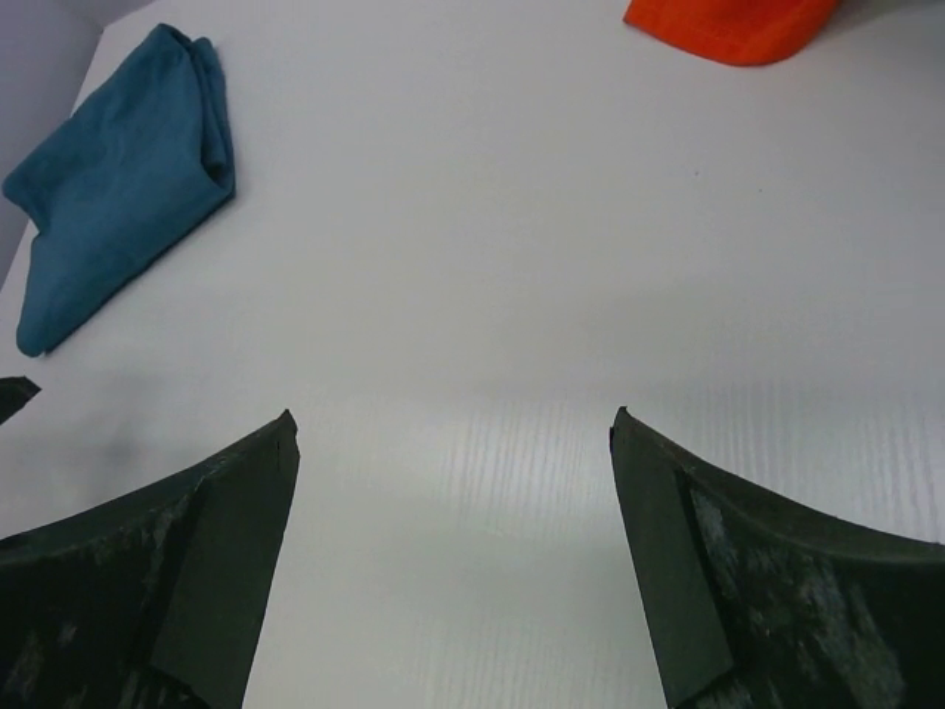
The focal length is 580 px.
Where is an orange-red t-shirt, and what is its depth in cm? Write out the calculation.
Pixel: (731, 27)
Edge pixels: (645, 33), (818, 33)
Size in pixels = 818 - 645 = 173 px
Real size ≈ 8.8 cm
Distance = focal length * real size / size in pixels = 580 * 8.8 / 173 = 29.5 cm
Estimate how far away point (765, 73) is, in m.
0.284
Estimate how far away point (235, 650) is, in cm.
11.1
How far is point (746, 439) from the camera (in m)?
0.238
